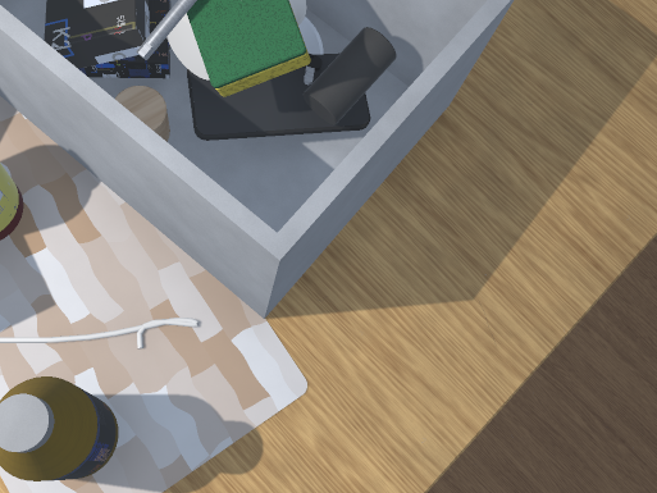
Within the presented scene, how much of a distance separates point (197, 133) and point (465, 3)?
0.742ft

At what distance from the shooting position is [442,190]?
24.81 inches

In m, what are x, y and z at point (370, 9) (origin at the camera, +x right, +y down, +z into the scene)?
(0.036, -0.200, 0.601)

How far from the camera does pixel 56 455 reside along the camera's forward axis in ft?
1.334

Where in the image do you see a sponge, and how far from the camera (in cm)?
(240, 17), 49.4 cm

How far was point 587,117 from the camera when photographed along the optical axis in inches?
26.49

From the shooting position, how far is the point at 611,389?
1370mm

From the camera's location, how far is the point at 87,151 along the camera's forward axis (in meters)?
0.535

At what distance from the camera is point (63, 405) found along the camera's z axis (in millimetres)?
412

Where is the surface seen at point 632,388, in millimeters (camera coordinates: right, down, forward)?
(570, 267, 1376)

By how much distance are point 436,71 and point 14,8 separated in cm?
39.3

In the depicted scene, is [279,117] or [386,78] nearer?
[279,117]

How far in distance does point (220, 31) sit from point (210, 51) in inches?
0.63

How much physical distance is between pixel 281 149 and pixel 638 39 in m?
0.376

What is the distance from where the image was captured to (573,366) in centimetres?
137.3

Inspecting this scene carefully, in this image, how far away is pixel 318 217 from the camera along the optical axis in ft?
1.391
